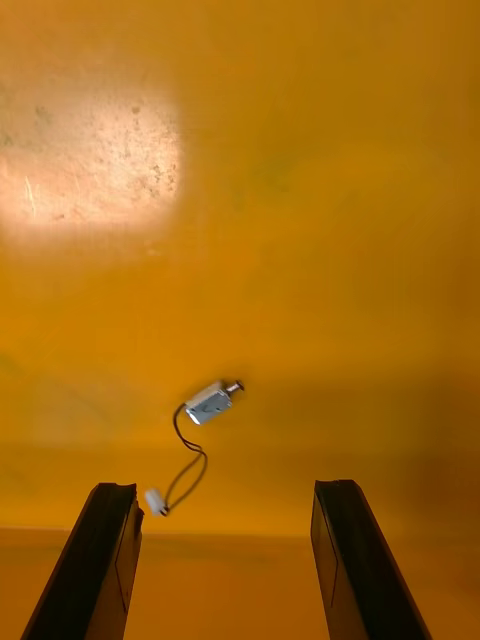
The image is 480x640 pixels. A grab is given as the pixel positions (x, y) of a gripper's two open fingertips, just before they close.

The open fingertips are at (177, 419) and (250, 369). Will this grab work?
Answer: Yes

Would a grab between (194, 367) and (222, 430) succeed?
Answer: Yes

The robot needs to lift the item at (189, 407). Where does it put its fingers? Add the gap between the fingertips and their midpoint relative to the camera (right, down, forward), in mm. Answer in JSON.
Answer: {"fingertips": [[196, 369], [232, 423]], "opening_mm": 33, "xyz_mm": [-8, 41, 188]}

